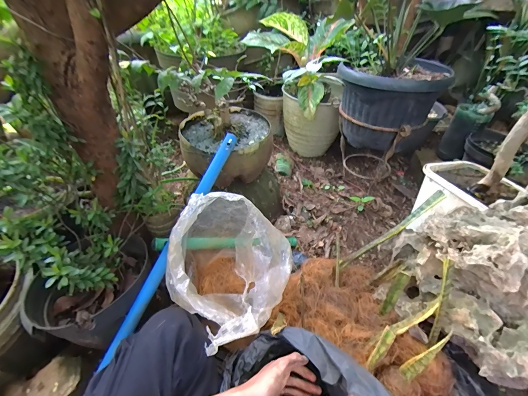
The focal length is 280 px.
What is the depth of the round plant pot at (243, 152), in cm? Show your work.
Edges: (179, 147), (273, 147)
Real size ≈ 24.9 cm
Size in the image = 273 − 179 = 94 px
Depth = focal length × real size / size in the image = 280 × 24.9 / 94 = 74.2 cm
